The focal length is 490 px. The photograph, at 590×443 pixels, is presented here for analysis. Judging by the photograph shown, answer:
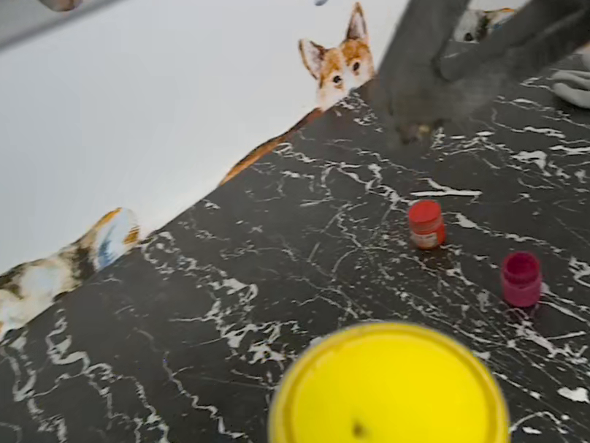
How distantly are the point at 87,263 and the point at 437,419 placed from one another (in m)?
0.673

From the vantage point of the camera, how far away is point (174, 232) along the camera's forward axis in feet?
2.118

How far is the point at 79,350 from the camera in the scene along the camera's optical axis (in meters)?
0.541

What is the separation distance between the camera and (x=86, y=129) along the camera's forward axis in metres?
0.635

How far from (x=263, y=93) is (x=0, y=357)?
1.422 ft

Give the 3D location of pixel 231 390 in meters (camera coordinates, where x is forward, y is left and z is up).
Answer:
(0.435, 0.047, -0.131)

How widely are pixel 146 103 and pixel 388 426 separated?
0.653 m

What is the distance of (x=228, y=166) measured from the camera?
29.51 inches

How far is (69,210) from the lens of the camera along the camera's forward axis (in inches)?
25.57

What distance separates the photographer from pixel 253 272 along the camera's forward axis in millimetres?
537

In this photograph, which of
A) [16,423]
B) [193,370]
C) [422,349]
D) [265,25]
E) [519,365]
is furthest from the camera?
[265,25]

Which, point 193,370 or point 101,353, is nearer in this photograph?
point 193,370

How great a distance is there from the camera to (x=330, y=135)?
70.2 centimetres

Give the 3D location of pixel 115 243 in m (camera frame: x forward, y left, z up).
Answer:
(0.690, 0.218, -0.024)

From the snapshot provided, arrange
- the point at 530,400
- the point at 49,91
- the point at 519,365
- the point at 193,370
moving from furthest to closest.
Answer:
the point at 49,91 → the point at 193,370 → the point at 519,365 → the point at 530,400

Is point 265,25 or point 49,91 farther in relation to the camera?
point 265,25

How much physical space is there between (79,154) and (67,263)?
12.5cm

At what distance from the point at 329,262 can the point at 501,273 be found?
180 millimetres

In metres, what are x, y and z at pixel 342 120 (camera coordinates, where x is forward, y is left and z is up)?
(0.726, -0.076, 0.142)

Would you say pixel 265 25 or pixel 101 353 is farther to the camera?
pixel 265 25

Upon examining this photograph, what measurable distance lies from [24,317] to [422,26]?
675 millimetres

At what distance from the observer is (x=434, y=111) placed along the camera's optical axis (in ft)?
0.265

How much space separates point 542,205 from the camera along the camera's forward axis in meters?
0.460
